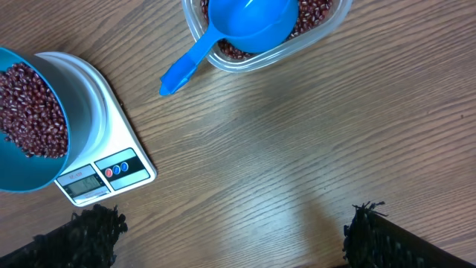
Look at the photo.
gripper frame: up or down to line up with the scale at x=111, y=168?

down

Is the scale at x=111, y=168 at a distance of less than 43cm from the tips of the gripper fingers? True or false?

true

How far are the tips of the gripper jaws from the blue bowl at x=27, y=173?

approx. 13.2in

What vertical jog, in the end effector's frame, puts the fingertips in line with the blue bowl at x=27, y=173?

down 4.0in

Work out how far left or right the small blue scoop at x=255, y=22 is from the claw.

right 0.7in

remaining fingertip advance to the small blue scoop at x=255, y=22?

approx. 7.4in

